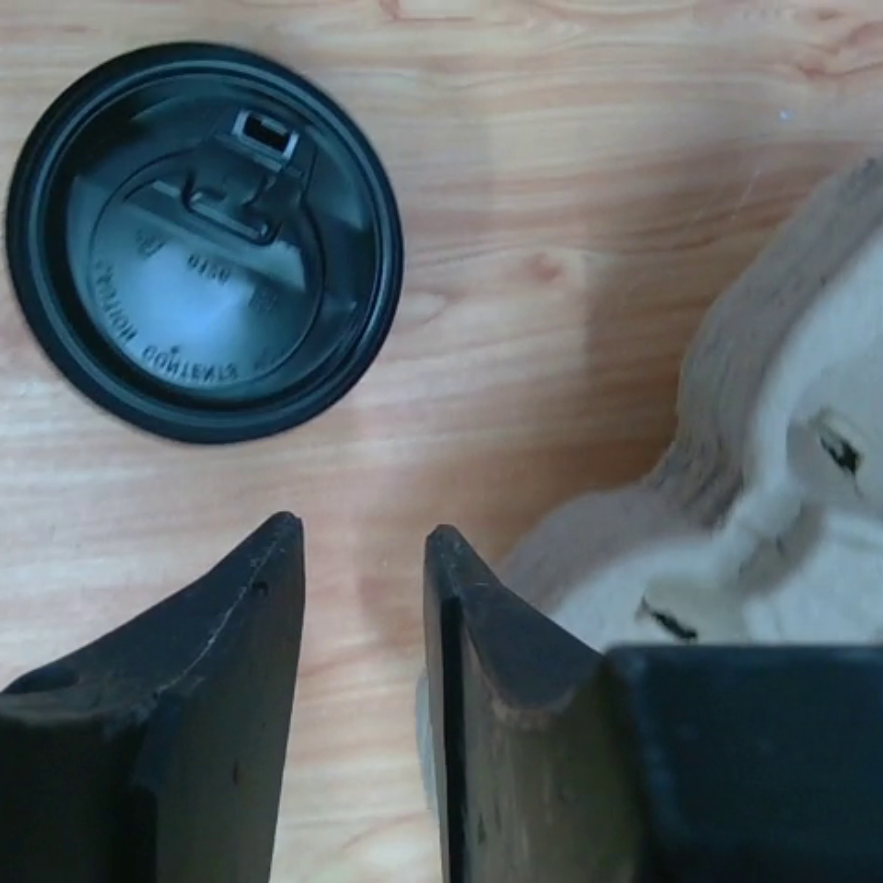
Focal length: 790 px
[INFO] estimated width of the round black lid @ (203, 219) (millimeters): 93
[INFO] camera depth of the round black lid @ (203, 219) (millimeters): 192
